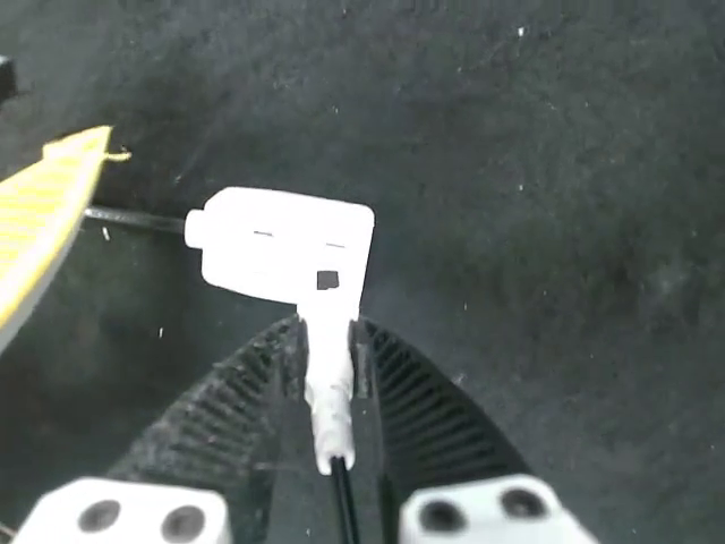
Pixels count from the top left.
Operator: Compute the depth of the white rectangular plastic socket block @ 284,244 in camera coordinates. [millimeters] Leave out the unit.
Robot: 145
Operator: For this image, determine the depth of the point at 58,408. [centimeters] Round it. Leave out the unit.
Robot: 19
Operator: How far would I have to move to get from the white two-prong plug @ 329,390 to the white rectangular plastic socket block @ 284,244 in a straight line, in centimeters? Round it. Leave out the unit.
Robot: 5
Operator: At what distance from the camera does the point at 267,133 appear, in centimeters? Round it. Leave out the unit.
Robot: 15
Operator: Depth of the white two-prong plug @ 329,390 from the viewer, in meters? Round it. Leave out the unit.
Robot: 0.12
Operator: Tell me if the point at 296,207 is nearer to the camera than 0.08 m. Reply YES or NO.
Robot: NO
